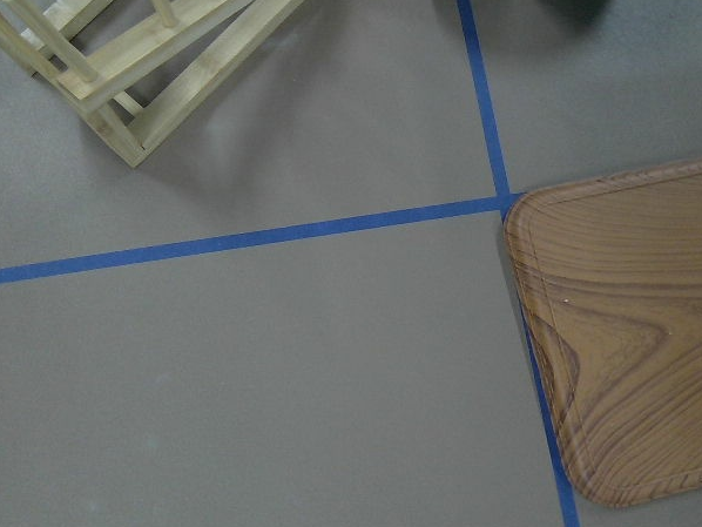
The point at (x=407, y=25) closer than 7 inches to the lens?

Nope.

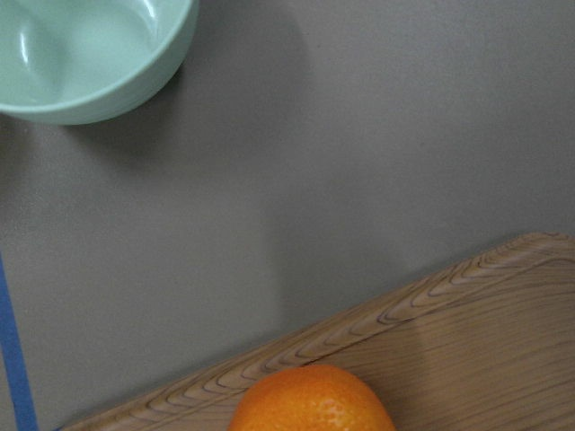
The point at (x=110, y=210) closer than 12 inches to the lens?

Yep.

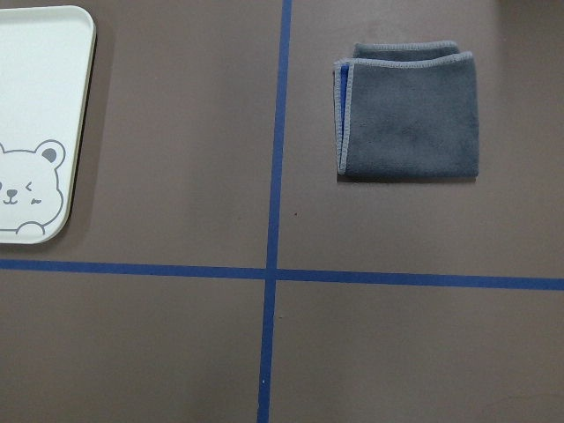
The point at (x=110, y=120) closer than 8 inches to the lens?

Nope.

